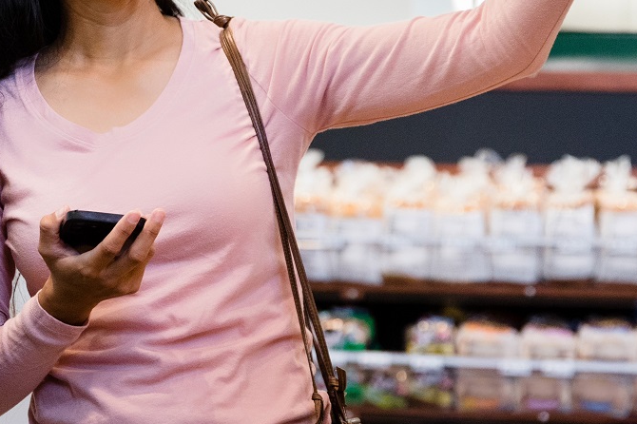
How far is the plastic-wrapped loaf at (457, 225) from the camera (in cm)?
455.1
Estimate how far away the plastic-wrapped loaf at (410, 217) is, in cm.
458.2
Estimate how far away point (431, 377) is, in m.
4.574
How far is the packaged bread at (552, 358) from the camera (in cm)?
452.7
